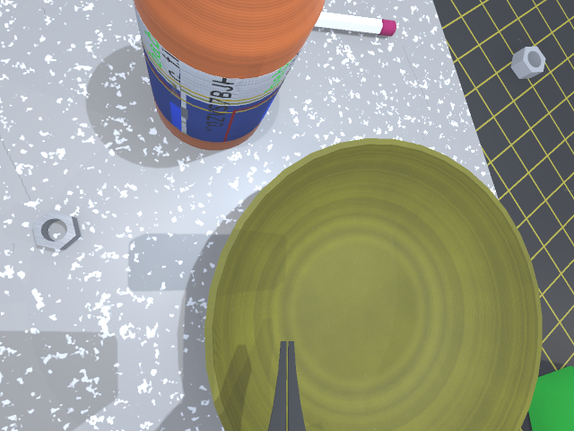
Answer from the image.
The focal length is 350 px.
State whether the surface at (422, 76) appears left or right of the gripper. Right
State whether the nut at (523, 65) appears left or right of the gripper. Right
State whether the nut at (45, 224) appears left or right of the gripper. Left
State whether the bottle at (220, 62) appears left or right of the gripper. Left
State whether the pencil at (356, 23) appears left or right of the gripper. Right
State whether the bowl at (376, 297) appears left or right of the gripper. Right
